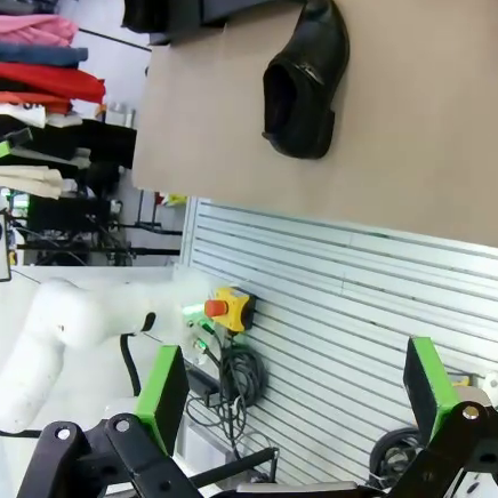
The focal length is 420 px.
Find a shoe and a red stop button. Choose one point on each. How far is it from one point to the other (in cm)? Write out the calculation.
Shoe: at (303, 78), depth ≈ 53.9 cm
Red stop button: at (217, 310), depth ≈ 84.0 cm
Offset in the image plane ≈ 40.6 cm
Depth offset = 84.0 − 53.9 = 30.1 cm
Distance = √(offset in the image plane² + depth offset²) = √(40.6² + 30.1²) = 50.5 cm
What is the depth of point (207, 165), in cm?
80.5
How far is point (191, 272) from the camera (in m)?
1.03
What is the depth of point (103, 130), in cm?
192.8
